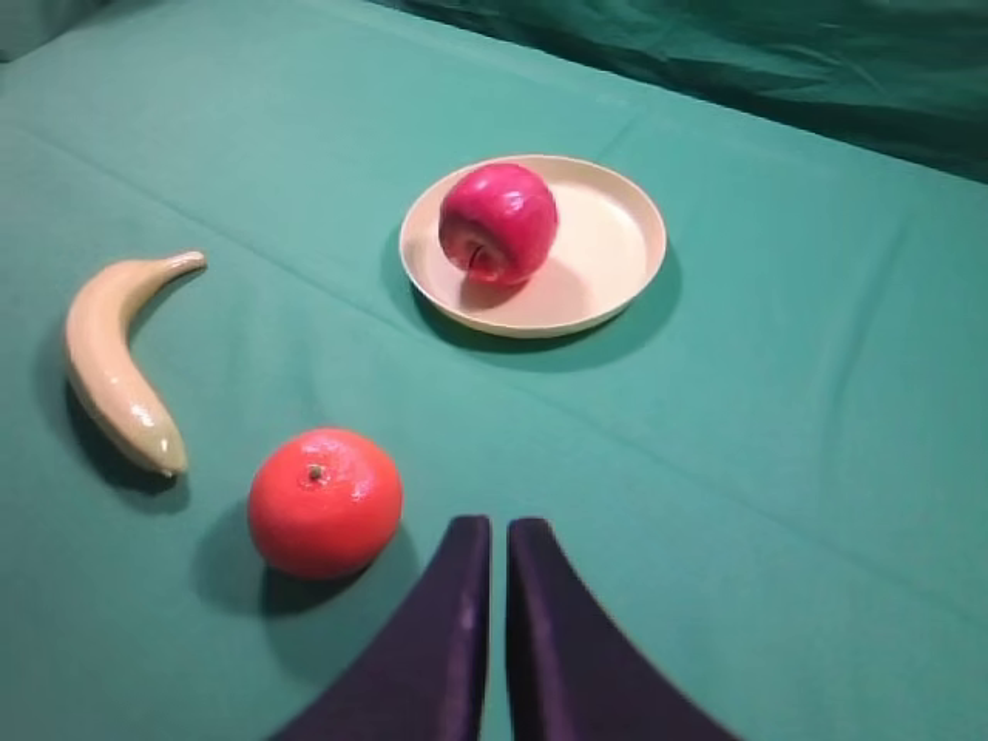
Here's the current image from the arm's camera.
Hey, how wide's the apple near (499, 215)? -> Roughly 0.076 m.
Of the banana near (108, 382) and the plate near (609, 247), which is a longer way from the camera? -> The plate is farther.
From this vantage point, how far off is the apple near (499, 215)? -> I'd say 0.467 m.
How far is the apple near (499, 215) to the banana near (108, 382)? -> They're about 0.249 m apart.
